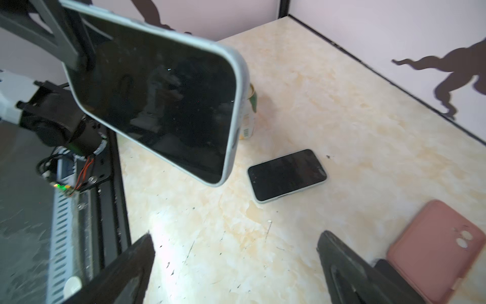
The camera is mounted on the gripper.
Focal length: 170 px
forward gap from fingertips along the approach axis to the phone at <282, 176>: 21.0 centimetres
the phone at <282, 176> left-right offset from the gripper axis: right by 9.5 centimetres
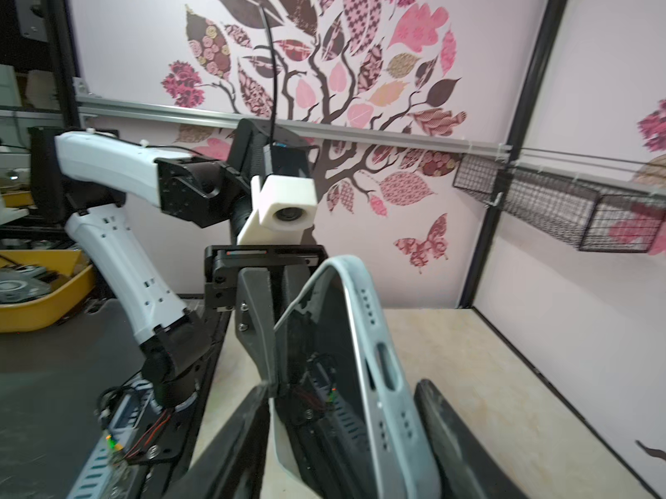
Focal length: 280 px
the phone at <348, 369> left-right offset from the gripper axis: right by 0.3 centimetres
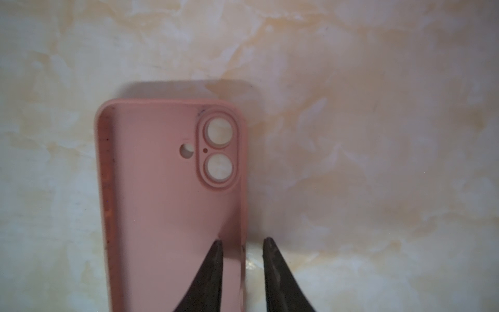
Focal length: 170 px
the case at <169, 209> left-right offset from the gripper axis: left by 4.0 centimetres
